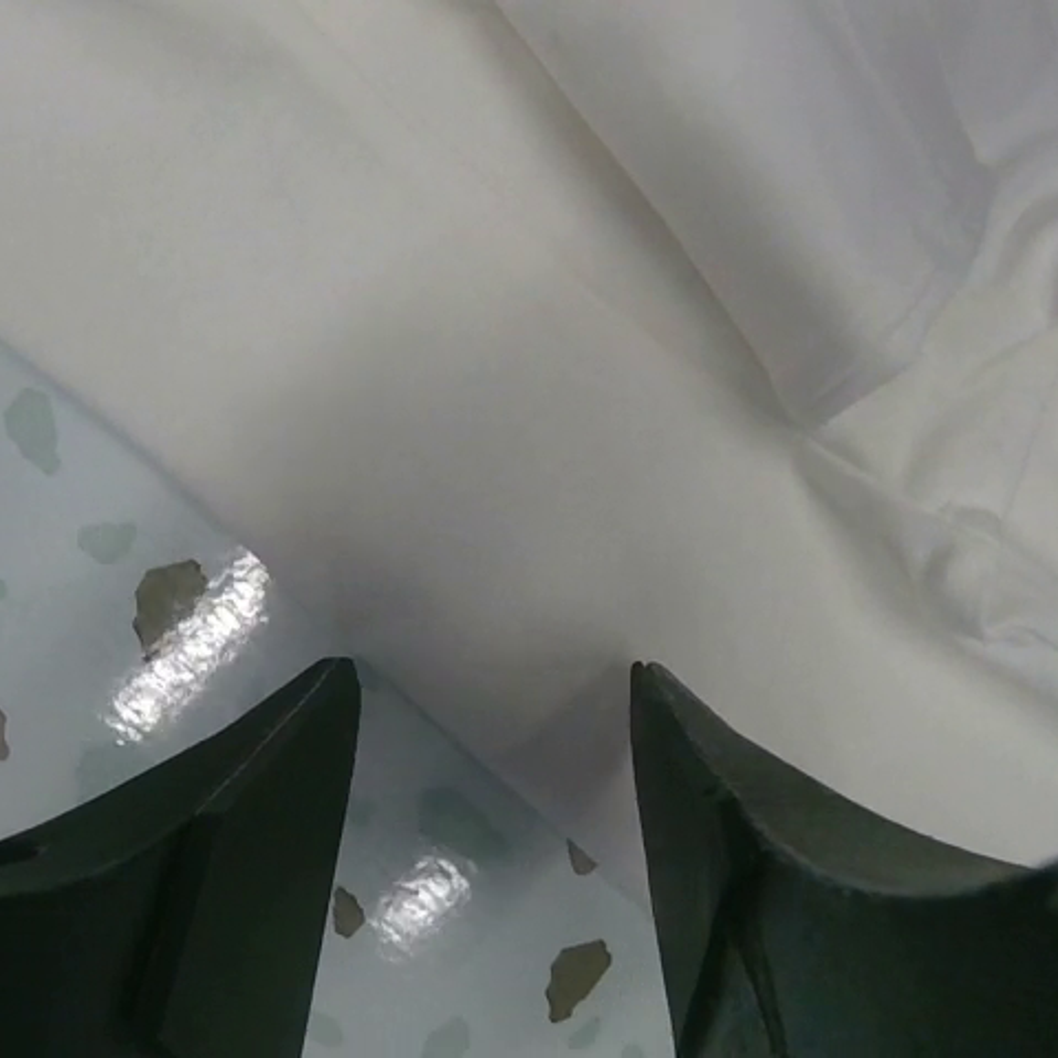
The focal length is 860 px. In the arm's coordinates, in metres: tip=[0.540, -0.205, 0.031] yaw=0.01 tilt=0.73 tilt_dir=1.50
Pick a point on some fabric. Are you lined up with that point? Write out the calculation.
Fabric: pixel (433, 298)
Going straight down, the gripper lands at: (489, 659)
Gap right in the image ~ -0.009 m
Gap up in the image ~ 0.065 m
Image right, in the arm's axes = (cos(yaw), sin(yaw)) = (cos(0.01), sin(0.01)) = (1.000, 0.010)
Image up, in the arm's axes = (-sin(yaw), cos(yaw)) = (-0.010, 1.000)
Move = gap right * image right + gap up * image up = -0.009 * (1.000, 0.010) + 0.065 * (-0.010, 1.000) = (-0.010, 0.065) m
Goal = tip + move = (0.540, -0.205) + (-0.010, 0.065) = (0.530, -0.140) m
Distance to move = sqrt((-0.010)**2 + 0.065**2) = 0.066 m
Lined up (within 0.02 m)? 0.066 >= 0.02, so no
